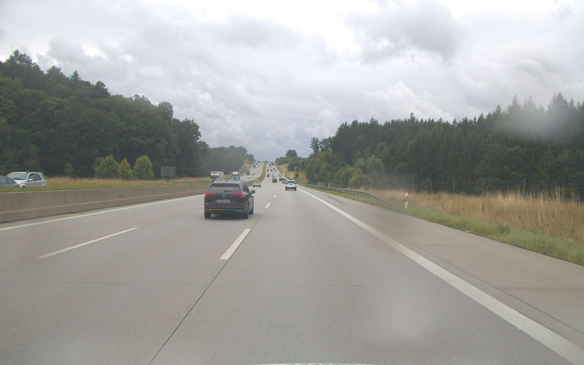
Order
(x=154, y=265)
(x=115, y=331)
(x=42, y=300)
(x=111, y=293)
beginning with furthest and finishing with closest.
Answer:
(x=154, y=265) > (x=111, y=293) > (x=42, y=300) > (x=115, y=331)

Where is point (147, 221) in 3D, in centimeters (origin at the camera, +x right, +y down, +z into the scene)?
(-524, 134, 1820)

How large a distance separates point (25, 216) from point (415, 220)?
48.4ft

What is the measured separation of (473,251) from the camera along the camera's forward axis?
433 inches

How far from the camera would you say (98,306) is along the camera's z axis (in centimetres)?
604

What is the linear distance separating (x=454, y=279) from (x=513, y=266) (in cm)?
205

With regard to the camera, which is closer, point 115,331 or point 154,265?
point 115,331

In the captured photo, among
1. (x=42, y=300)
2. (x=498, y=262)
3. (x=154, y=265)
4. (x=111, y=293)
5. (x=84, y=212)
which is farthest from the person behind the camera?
(x=84, y=212)

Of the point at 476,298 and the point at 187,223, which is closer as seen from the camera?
the point at 476,298

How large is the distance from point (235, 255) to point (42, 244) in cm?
472

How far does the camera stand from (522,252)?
35.9ft

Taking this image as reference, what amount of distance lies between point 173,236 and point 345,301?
805cm

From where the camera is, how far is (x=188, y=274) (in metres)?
8.15

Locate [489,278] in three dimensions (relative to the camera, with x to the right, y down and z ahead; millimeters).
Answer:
(3136, 1460, 7950)

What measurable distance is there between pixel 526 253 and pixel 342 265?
454cm

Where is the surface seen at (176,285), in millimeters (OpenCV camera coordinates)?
(-1677, 1428, 7288)

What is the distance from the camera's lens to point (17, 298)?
647 cm

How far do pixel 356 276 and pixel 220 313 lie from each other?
2.96 metres

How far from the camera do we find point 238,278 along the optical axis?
7.82 m

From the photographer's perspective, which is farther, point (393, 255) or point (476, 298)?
point (393, 255)

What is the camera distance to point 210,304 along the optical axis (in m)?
6.17

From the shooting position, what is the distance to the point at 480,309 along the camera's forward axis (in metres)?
6.07

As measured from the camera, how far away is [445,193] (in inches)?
1411
